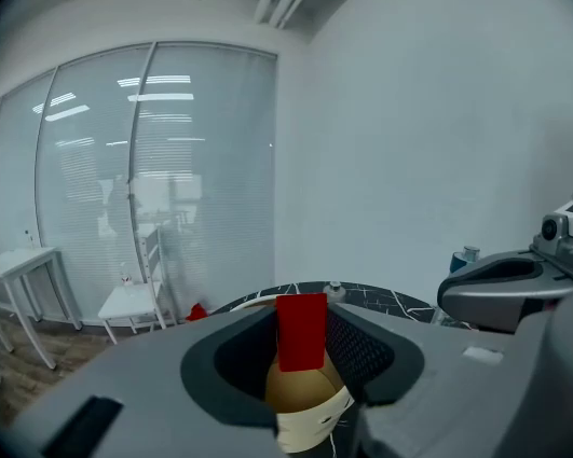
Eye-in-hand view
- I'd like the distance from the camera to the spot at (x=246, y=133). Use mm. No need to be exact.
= 1125
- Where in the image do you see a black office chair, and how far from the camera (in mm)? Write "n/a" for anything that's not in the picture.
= n/a
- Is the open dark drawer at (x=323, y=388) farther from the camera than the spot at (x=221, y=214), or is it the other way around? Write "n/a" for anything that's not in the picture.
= n/a
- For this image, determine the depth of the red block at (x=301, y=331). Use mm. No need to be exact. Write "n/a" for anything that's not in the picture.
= 86
